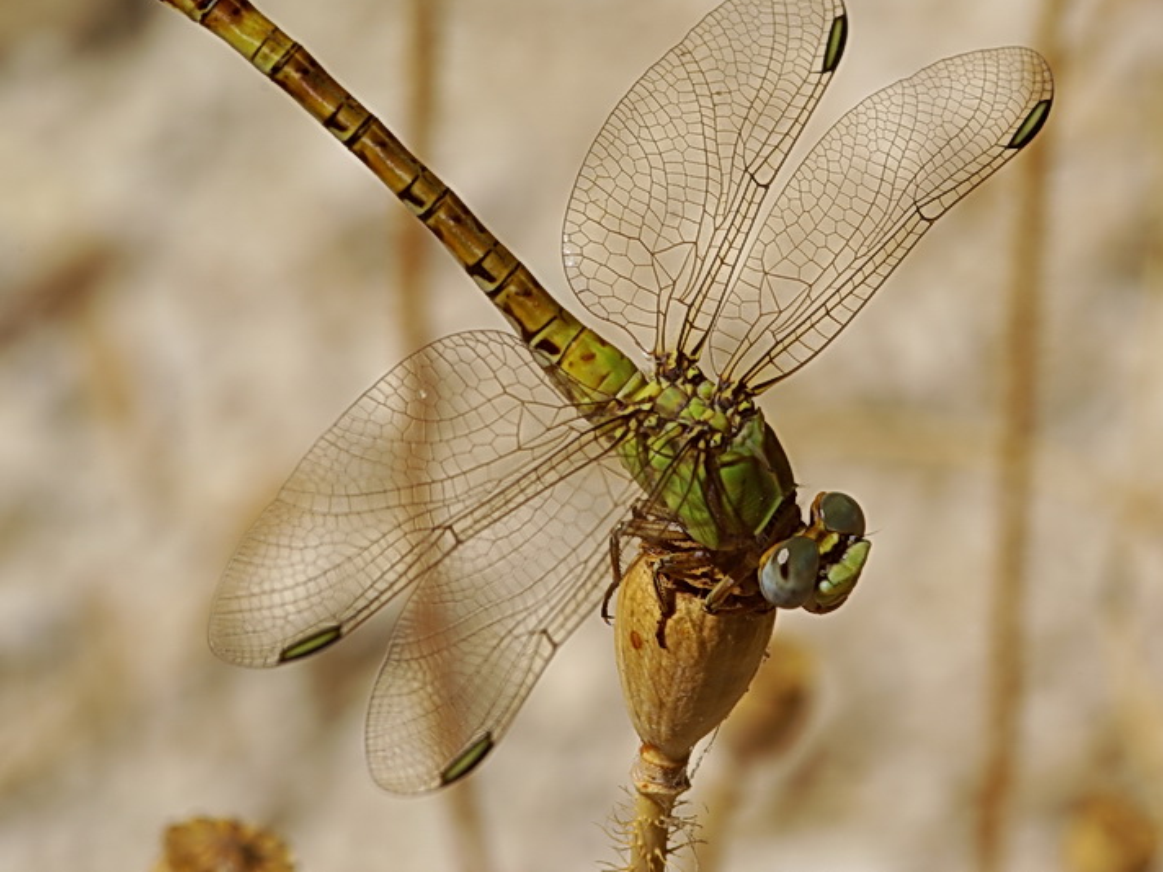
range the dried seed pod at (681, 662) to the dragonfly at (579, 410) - 2.5 cm
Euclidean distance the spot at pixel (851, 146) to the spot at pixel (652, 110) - 1.3 cm
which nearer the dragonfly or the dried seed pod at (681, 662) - The dried seed pod
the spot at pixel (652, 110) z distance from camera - 14.9 cm
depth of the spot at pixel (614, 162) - 15.1 cm
